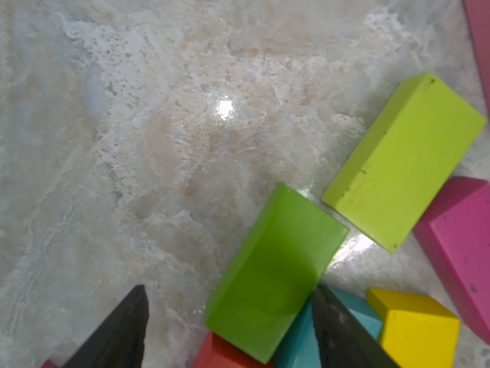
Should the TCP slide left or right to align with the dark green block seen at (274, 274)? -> Right, as far as I can tell.
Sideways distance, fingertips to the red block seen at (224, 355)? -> It's 3 millimeters left.
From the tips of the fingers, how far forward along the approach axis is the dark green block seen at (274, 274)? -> About 6 millimeters, forward only.
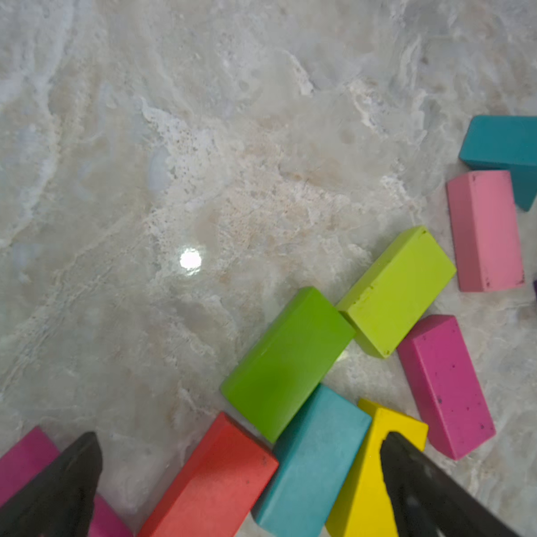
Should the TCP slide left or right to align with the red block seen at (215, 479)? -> Left, as far as I can tell.
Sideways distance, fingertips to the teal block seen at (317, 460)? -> It's 33 millimeters right.
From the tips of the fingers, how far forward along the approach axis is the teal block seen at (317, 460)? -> About 23 millimeters, forward only.
